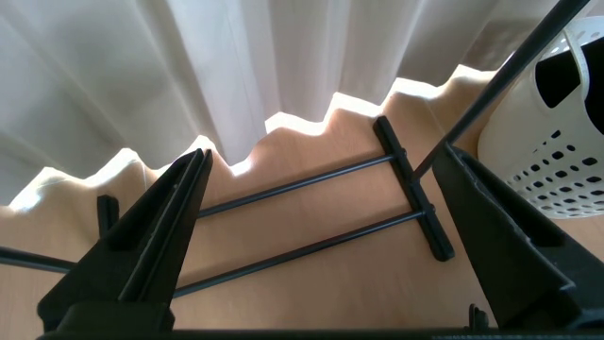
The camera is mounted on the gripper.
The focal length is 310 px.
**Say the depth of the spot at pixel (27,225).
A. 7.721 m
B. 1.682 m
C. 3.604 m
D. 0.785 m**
D.

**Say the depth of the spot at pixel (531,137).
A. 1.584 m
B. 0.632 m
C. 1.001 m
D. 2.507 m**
B.

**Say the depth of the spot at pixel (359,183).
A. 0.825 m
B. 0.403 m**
A.

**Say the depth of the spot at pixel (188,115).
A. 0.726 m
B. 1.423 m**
A.

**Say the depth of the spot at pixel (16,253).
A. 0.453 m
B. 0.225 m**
A.

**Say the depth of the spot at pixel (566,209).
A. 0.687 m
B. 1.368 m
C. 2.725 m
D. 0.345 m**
A.

